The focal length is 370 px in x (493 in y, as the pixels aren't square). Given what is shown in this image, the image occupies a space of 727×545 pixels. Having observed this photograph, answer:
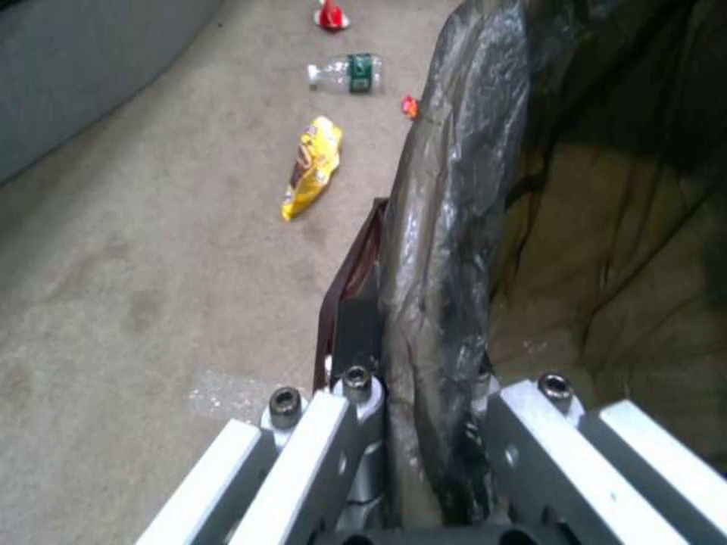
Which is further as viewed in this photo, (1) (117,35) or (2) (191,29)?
(2) (191,29)

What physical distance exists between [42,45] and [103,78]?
0.11m

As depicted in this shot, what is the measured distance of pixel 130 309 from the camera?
0.46 metres

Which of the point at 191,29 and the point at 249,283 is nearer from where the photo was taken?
the point at 249,283

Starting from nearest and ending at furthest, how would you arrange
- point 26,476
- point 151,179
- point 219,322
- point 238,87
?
1. point 26,476
2. point 219,322
3. point 151,179
4. point 238,87

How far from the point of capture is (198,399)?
415mm

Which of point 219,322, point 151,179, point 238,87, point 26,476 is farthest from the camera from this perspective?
point 238,87

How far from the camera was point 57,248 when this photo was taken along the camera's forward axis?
19.24 inches

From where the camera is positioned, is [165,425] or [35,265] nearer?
[165,425]

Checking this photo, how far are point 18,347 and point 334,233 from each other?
0.40 m

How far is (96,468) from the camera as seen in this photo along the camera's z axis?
358 millimetres

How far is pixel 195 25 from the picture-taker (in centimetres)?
85.8

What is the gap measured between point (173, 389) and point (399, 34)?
3.135 ft

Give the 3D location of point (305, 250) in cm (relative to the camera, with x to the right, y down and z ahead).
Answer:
(-8.6, -2.9, 56.3)

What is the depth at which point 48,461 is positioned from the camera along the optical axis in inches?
13.87

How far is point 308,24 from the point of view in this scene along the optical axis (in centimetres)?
101.4

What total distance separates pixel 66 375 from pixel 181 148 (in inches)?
13.77

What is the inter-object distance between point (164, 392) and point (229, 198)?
0.26m

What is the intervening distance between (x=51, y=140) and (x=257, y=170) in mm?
327

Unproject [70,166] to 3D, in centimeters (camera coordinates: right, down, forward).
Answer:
(-46.5, -13.0, 58.0)

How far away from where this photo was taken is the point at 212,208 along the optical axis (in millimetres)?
573

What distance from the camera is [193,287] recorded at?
0.49m

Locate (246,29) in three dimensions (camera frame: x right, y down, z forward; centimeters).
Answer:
(-29.7, -47.2, 93.9)
